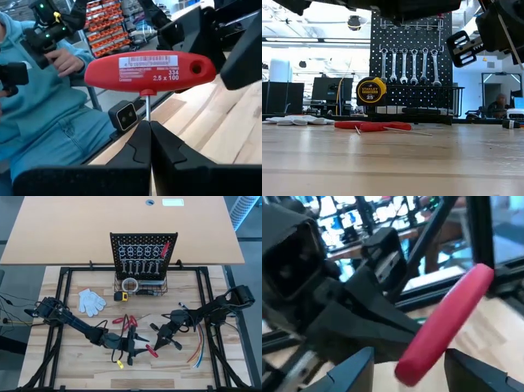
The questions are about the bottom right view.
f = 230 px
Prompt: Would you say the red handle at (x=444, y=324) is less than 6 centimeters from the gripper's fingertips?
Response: Yes

